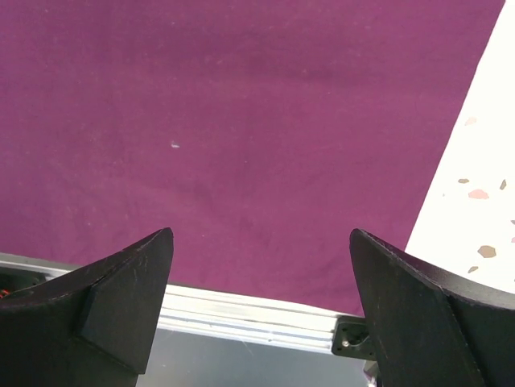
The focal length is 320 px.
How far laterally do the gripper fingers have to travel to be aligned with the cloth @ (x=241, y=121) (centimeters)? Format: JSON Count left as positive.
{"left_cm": 2.0}

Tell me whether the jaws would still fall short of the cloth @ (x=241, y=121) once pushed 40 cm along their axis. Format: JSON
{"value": false}

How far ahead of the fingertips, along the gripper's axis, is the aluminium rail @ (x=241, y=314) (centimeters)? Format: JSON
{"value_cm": 7.2}

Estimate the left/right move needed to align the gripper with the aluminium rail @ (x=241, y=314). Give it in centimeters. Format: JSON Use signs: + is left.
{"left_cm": 3.0}

